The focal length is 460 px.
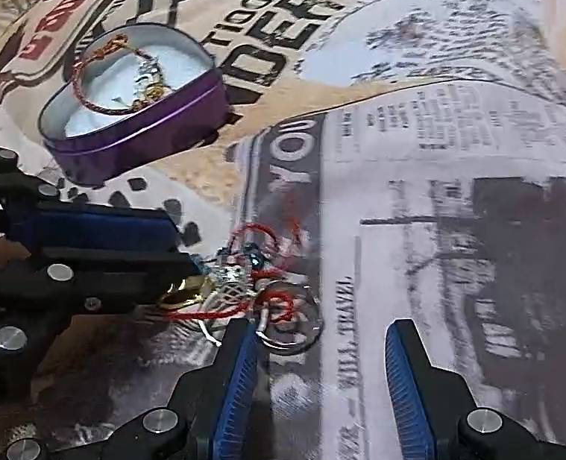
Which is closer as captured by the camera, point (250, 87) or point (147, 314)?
point (147, 314)

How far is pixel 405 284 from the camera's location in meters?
0.147

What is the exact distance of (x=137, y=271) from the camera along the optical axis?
13.3 cm

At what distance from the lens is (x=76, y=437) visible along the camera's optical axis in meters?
0.115

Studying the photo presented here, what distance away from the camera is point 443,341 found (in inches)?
5.19

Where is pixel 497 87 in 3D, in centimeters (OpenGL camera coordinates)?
(9.8, 6.6, -19.0)

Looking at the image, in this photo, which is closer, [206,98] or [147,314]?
[147,314]

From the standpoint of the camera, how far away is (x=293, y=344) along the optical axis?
134 millimetres

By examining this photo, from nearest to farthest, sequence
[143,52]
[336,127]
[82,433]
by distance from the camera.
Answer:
[82,433], [336,127], [143,52]

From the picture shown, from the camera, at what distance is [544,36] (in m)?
0.256

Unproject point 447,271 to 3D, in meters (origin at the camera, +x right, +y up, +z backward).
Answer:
(0.056, -0.014, -0.149)

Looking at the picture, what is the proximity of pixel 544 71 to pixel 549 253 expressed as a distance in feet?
0.380

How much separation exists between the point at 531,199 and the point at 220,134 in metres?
0.155

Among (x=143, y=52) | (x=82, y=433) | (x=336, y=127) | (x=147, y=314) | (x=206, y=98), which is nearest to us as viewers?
(x=82, y=433)

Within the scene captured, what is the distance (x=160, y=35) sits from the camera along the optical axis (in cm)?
25.0

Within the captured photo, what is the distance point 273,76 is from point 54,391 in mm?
201

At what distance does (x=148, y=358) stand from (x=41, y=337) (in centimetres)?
4.4

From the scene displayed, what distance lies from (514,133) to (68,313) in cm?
18.1

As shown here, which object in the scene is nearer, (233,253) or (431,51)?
(233,253)

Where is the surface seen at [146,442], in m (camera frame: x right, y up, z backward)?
(-0.025, -0.038, -0.073)

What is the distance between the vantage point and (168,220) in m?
0.157

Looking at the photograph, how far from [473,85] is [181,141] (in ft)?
0.477

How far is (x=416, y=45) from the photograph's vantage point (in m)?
0.245
